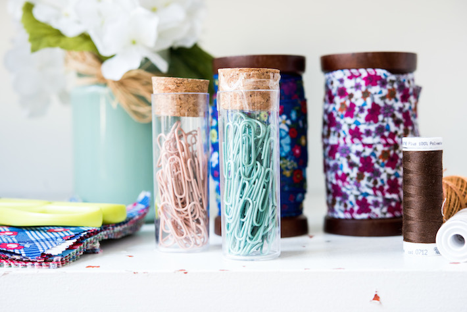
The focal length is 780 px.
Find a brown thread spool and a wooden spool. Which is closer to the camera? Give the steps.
Brown thread spool: at (422, 194), depth ≈ 40.6 cm
Wooden spool: at (393, 68), depth ≈ 46.2 cm
Comparison: 40.6 < 46.2
Closer: brown thread spool
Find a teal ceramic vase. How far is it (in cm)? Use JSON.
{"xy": [109, 149], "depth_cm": 52.3}
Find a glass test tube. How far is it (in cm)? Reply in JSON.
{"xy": [250, 163], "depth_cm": 40.7}
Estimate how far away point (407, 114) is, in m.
0.468
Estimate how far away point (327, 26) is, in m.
0.661
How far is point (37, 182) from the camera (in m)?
0.695
